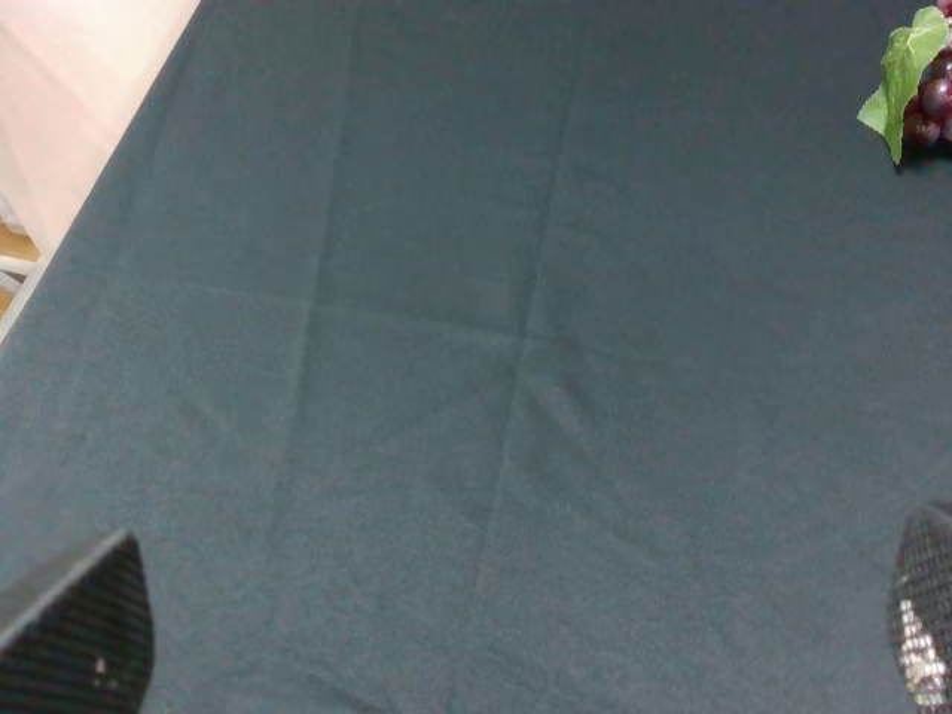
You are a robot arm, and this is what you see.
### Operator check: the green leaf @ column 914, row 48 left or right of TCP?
Right.

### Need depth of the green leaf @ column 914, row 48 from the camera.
460mm.

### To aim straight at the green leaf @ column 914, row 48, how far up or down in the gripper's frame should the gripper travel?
Up 41mm.

